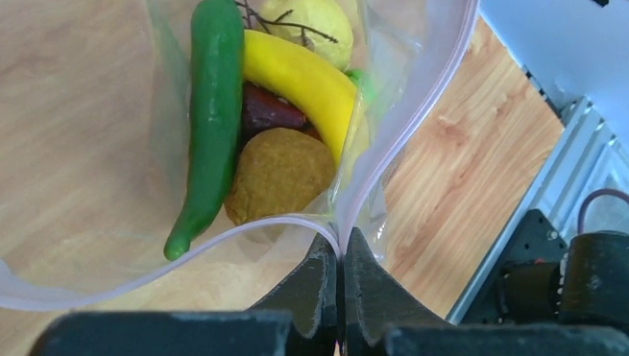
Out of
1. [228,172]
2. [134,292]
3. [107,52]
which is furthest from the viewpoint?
[107,52]

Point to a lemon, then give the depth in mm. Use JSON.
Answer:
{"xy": [305, 15], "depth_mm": 308}

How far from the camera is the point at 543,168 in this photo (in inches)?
18.60

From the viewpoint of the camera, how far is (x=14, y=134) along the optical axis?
27.6cm

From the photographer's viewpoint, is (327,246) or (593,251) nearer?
(327,246)

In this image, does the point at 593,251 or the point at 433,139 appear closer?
the point at 593,251

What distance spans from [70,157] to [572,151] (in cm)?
53.6

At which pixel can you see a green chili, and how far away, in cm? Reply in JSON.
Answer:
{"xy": [209, 116], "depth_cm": 25.3}

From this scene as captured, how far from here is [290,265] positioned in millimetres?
326

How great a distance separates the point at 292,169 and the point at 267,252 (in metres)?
0.098

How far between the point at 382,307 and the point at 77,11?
325 mm

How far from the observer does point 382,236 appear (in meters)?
0.363

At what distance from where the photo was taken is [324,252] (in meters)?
0.114

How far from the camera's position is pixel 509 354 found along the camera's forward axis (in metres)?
0.031

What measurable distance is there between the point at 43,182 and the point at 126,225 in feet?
0.183

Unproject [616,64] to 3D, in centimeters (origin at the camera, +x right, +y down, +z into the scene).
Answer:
(38.1, -14.3, 49.6)

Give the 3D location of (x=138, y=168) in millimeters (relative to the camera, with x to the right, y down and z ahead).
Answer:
(-122, -6, 300)

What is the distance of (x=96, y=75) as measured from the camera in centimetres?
30.3

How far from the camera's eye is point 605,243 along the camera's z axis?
0.978 ft

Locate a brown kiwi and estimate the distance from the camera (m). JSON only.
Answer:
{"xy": [278, 174], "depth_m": 0.248}

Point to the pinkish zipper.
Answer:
(419,114)

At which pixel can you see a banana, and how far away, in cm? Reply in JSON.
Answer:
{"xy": [301, 78], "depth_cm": 26.6}
